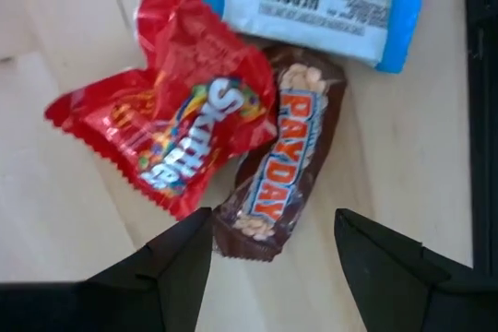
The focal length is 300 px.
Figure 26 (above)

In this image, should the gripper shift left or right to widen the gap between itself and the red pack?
right
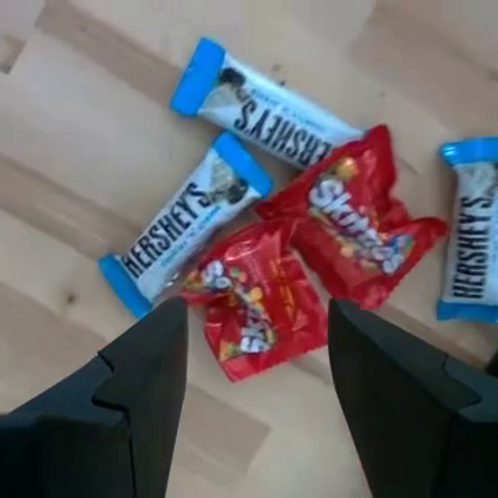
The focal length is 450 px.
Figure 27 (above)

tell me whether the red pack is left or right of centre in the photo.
right
